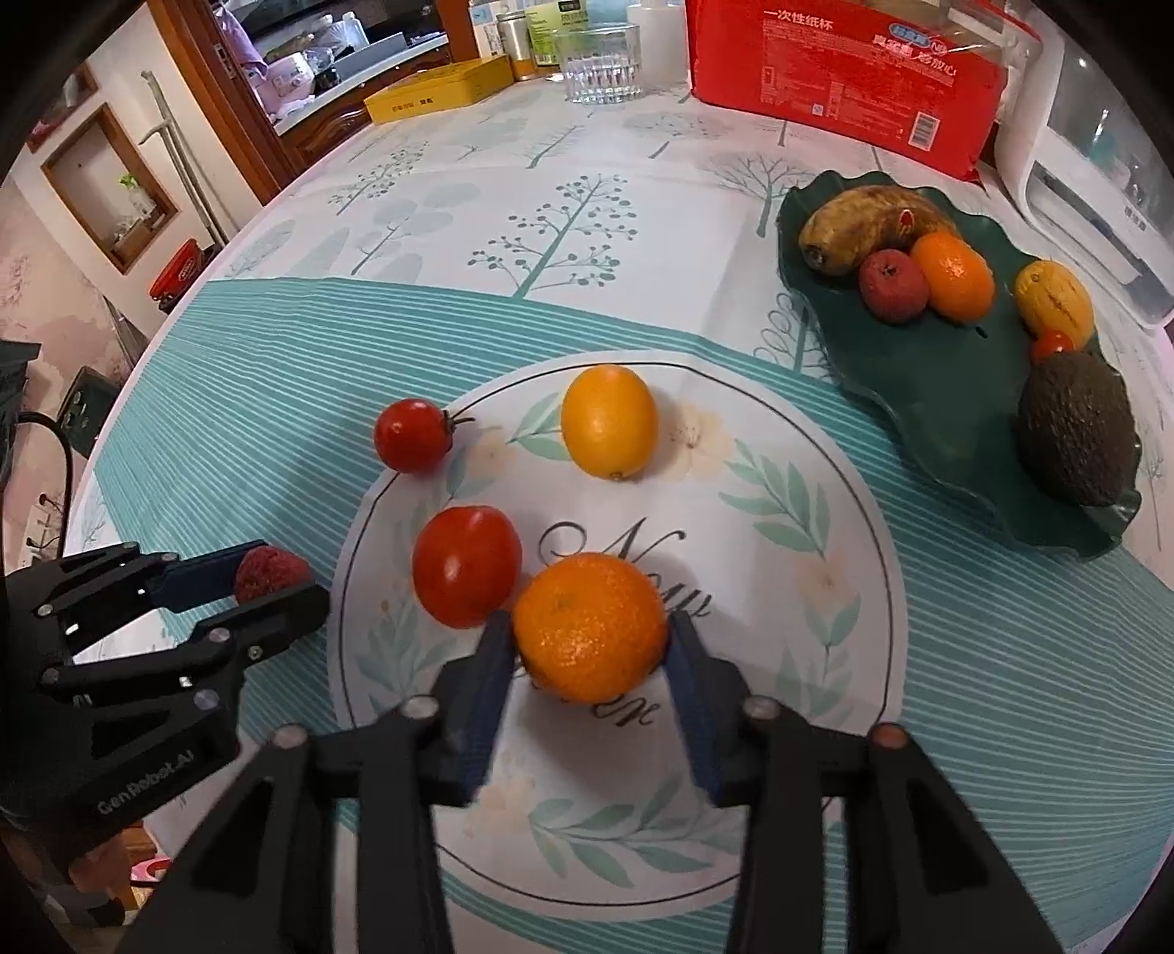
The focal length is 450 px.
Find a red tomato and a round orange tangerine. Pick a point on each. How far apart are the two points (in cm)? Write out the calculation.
Red tomato: at (467, 565), depth ≈ 12.0 cm
Round orange tangerine: at (588, 627), depth ≈ 10.1 cm
Difference in the image plane ≈ 3.5 cm
Depth difference = 12.0 - 10.1 = 1.9 cm
Distance = sqrt(difference in the image plane^2 + depth difference^2) = sqrt(3.5^2 + 1.9^2) = 4.0 cm
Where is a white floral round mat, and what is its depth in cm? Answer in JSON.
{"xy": [829, 587], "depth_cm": 12.8}
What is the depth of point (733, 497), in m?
0.143
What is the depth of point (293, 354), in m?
0.206
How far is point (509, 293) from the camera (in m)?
0.193
